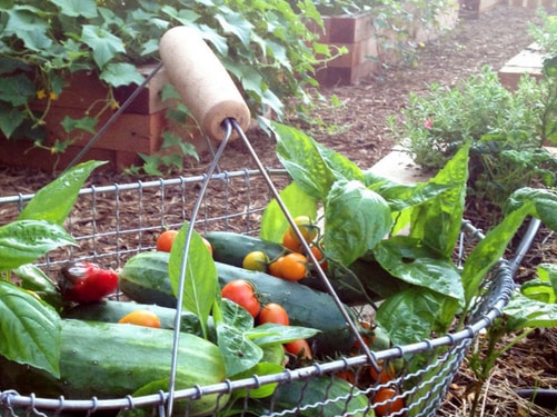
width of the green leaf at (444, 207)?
Close to 3.4 centimetres.
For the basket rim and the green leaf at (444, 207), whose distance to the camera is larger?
My answer is the green leaf.
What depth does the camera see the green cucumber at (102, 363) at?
The camera is 72.2 centimetres from the green cucumber at (102, 363).
